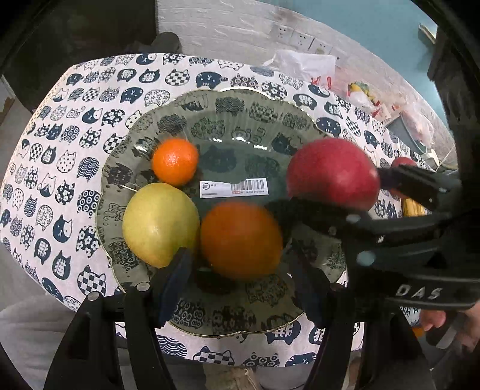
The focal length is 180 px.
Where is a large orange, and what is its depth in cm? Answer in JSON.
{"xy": [241, 238], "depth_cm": 12.1}
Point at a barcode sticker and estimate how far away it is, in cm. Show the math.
Location: (234, 187)
Edge pixels: (199, 189), (267, 186)
Apparent size = sqrt((267 - 199)**2 + (189 - 186)**2) = 68 px
Actual size ~ 7.5 cm
Depth = focal length * actual size / apparent size = 180 * 7.5 / 68 = 19.9 cm
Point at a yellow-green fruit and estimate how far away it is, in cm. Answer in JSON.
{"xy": [160, 223], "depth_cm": 12.0}
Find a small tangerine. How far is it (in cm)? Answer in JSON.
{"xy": [175, 161], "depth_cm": 16.4}
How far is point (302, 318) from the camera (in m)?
0.155
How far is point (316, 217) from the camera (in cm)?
9.6
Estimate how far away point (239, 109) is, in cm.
20.4
